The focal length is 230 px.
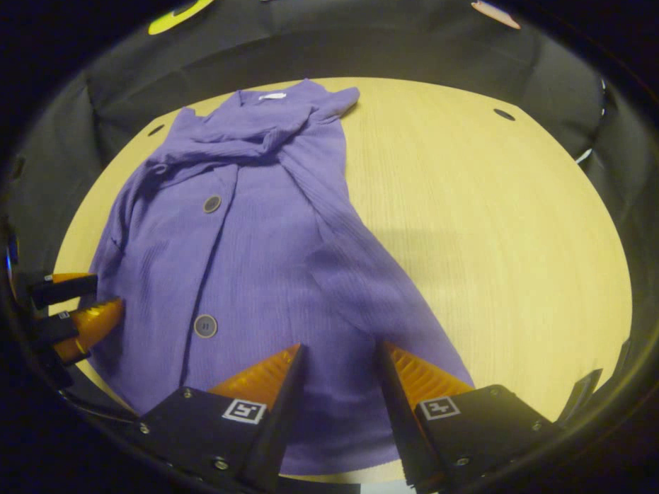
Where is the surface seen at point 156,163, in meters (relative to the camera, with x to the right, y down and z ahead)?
(-0.216, -0.118, 0.204)

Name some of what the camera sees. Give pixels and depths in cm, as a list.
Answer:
- table (487,224): 18.0 cm

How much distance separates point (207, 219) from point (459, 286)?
0.779 feet

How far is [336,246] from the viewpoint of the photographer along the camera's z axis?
167mm

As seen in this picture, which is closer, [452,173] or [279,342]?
[279,342]

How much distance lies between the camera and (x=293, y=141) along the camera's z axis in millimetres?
232

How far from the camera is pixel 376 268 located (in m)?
0.158

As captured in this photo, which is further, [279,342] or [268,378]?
[279,342]

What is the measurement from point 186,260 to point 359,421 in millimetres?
203

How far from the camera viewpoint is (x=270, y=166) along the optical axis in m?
0.227

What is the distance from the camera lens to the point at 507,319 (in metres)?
0.134

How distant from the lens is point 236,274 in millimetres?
172

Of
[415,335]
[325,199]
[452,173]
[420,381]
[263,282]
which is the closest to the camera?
[420,381]

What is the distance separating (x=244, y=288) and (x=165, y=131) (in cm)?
52.8

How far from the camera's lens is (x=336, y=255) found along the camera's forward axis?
6.44 inches

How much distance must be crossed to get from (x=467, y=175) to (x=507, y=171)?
7.8 cm

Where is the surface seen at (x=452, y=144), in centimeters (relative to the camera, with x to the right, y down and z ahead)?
(16.4, -15.9, 24.5)

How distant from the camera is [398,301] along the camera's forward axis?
146mm
